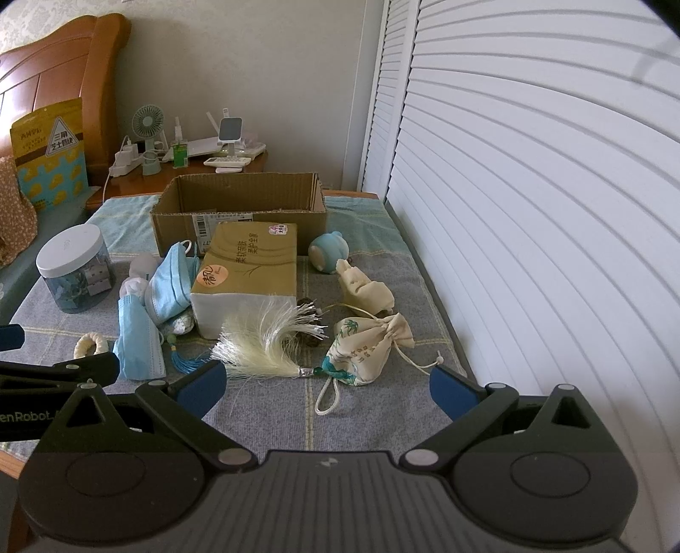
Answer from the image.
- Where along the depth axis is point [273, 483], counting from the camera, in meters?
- 0.049 m
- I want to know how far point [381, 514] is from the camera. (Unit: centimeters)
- 4.1 cm
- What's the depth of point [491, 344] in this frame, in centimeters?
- 27.2 cm
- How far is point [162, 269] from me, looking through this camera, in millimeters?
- 298 mm
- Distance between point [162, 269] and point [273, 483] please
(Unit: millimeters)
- 304 mm
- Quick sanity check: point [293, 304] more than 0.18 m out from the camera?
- yes
